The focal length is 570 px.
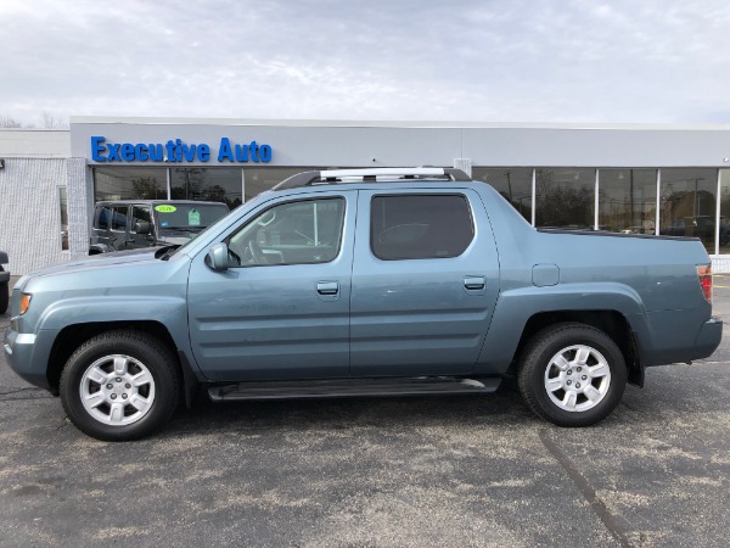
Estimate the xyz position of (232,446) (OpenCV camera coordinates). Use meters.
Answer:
(-0.92, 1.20, 3.97)

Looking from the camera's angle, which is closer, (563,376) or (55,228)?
(563,376)

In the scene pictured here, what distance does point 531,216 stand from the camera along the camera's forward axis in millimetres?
15859

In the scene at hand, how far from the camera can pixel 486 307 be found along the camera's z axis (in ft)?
13.3

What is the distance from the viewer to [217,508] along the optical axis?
10.3 feet

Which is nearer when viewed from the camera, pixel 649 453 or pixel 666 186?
pixel 649 453

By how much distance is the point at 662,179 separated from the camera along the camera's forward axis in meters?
16.2

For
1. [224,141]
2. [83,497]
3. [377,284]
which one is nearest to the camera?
[83,497]

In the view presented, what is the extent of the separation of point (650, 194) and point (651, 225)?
92 cm

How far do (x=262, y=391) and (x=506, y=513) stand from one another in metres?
1.83

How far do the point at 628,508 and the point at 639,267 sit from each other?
1.80 meters

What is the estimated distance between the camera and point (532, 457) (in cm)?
376

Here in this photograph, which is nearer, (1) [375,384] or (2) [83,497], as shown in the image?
(2) [83,497]

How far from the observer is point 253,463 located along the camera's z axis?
3.70 metres

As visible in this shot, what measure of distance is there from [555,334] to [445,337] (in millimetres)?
820

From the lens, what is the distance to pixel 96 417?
13.0 feet

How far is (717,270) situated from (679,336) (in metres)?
14.8

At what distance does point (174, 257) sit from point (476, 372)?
235 cm

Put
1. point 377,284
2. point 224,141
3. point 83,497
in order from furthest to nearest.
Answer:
point 224,141
point 377,284
point 83,497

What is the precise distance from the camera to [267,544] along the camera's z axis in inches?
110

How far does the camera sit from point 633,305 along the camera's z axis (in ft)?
13.5

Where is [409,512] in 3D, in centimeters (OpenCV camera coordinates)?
(24, 128, 307)

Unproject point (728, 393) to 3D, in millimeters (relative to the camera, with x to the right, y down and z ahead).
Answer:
(3254, 1074, 5098)
